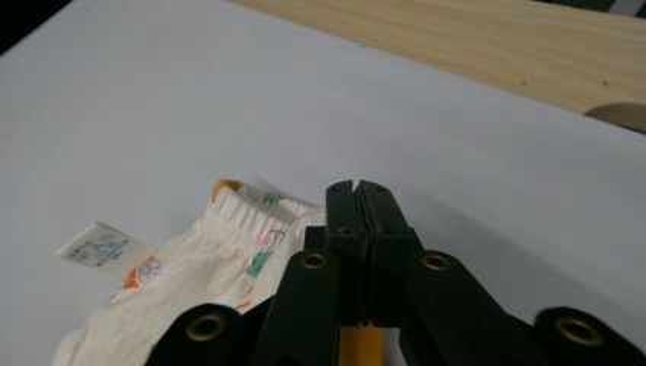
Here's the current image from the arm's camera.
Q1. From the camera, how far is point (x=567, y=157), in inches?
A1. ~5.6 inches

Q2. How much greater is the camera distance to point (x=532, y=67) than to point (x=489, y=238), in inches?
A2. ~2.5 inches

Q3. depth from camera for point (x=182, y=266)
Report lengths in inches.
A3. ~5.9 inches

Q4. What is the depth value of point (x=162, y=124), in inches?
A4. ~9.3 inches

